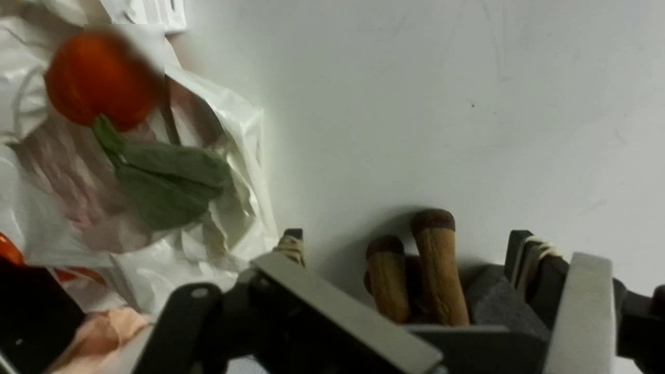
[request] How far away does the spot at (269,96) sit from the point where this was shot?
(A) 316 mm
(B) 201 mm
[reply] (A)
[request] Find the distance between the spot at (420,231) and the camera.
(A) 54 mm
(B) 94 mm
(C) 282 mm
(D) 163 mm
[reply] (C)
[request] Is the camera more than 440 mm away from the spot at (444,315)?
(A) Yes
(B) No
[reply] (B)
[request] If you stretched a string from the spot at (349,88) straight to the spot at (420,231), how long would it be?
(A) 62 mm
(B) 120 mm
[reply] (B)
